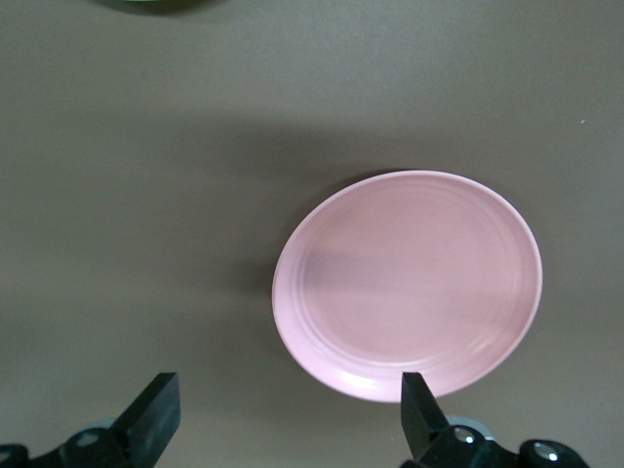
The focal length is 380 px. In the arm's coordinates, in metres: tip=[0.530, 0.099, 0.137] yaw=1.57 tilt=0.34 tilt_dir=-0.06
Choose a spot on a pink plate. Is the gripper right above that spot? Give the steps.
Pink plate: pixel (410, 272)
Where the gripper would land: (303, 252)
Gap right in the image ~ 0.083 m
Gap up in the image ~ -0.024 m
Image right, in the arm's axes = (cos(yaw), sin(yaw)) = (cos(1.57), sin(1.57)) = (0.001, 1.000)
Image up, in the arm's axes = (-sin(yaw), cos(yaw)) = (-1.000, 0.001)
Move = gap right * image right + gap up * image up = 0.083 * (0.001, 1.000) + (-0.024) * (-1.000, 0.001) = (0.024, 0.083) m
Goal = tip + move = (0.530, 0.099) + (0.024, 0.083) = (0.554, 0.182) m
Distance to move = sqrt(0.024**2 + 0.083**2) = 0.086 m
Lined up (within 0.02 m)? 0.086 >= 0.02, so no
